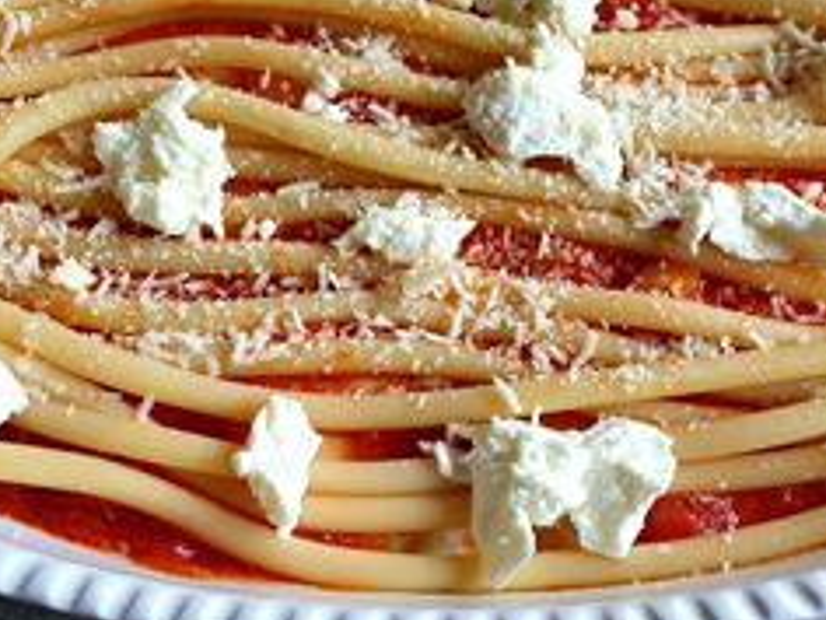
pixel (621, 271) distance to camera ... 51 cm
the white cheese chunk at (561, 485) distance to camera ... 46 cm
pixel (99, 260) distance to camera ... 51 cm
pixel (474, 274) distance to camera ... 50 cm
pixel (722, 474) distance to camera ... 48 cm
